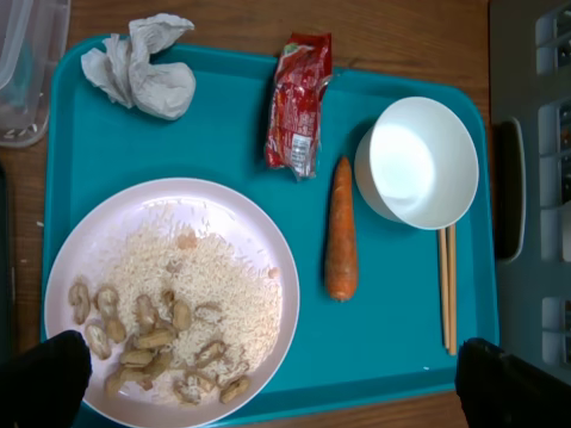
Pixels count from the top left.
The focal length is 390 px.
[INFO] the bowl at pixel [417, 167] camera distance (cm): 38.1
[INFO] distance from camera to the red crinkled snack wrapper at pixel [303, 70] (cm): 34.1
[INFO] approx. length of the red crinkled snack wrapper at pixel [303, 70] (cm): 11.6
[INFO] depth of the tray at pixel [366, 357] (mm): 359
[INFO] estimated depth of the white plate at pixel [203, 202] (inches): 12.2
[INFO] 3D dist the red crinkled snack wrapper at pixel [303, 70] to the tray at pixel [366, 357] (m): 0.266
